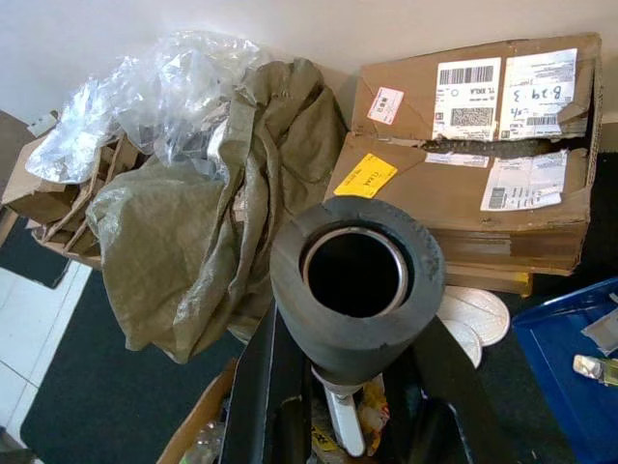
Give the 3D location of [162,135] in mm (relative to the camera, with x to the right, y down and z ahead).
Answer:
(-297, -190, 770)

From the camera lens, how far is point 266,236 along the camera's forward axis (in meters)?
0.64

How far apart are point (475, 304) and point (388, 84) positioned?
451 millimetres

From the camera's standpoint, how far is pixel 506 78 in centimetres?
58.8

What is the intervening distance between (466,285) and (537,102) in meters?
0.35

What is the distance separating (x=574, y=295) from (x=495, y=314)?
5.41 inches

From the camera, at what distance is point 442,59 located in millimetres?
636

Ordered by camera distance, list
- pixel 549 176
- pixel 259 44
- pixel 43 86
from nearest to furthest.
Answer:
pixel 549 176
pixel 259 44
pixel 43 86

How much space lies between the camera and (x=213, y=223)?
0.68 m

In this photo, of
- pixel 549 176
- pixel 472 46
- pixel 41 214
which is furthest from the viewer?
pixel 41 214

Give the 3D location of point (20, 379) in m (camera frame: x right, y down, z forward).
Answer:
(-1.143, 0.589, 1.506)

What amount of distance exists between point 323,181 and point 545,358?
499 millimetres

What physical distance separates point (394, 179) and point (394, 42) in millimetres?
239

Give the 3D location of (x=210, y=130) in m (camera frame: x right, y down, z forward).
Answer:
(-0.183, -0.183, 0.707)

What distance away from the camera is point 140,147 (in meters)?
0.82

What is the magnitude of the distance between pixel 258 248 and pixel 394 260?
0.58 metres

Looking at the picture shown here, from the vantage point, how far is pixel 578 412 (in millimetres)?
617

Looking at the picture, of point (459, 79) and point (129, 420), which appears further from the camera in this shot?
point (129, 420)

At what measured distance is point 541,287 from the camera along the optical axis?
70.6cm

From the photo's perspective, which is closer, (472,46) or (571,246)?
(571,246)

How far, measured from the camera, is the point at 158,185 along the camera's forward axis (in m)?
0.70

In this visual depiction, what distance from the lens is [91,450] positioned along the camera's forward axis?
1161 millimetres

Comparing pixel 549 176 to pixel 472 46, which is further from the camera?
pixel 472 46
